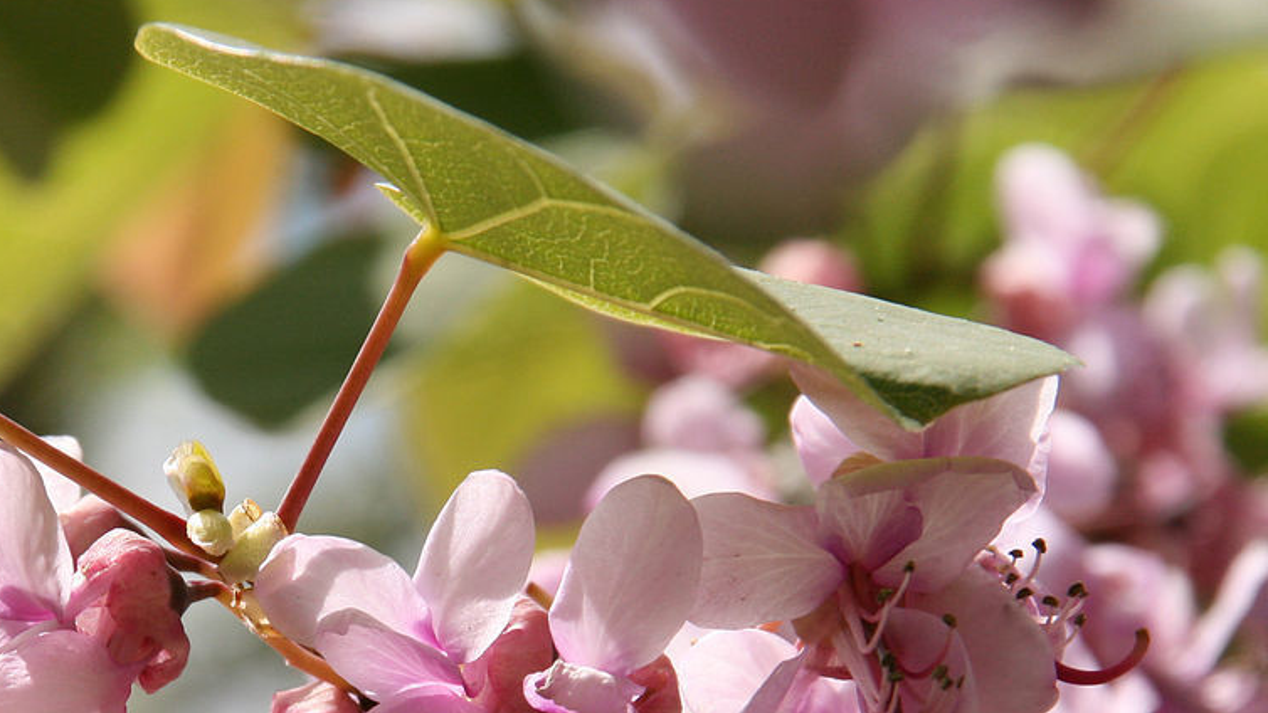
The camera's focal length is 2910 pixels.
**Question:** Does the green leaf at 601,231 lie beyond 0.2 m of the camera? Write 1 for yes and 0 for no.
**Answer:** 0

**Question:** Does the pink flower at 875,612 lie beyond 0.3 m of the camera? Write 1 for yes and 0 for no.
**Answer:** 0

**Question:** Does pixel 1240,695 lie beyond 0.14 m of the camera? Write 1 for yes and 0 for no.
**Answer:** 1

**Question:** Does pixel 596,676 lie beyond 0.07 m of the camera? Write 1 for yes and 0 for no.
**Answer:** 1

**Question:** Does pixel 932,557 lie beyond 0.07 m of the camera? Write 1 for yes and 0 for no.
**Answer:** 1

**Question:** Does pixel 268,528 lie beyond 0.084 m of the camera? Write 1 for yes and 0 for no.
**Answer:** 1

